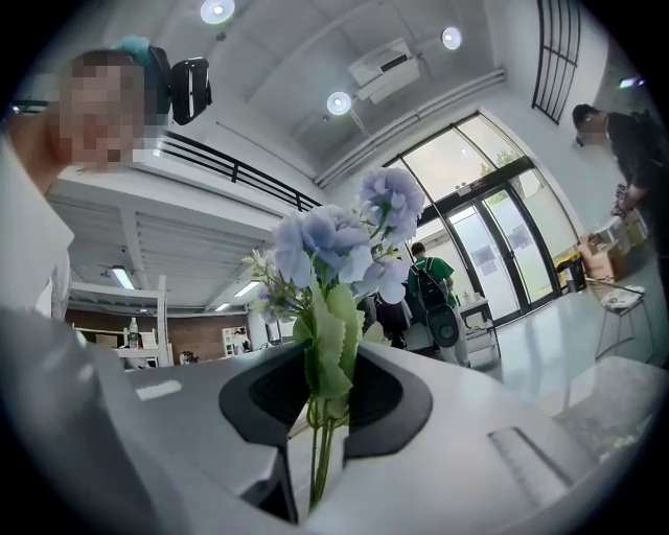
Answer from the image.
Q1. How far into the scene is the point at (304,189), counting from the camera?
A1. 365.5 centimetres.

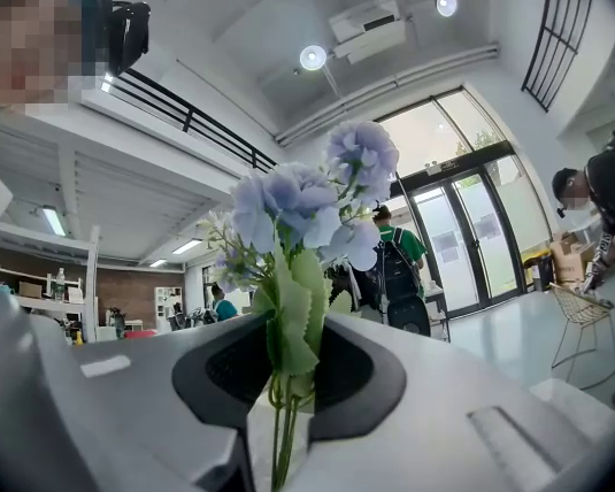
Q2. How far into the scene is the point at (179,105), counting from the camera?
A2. 157.1 centimetres.

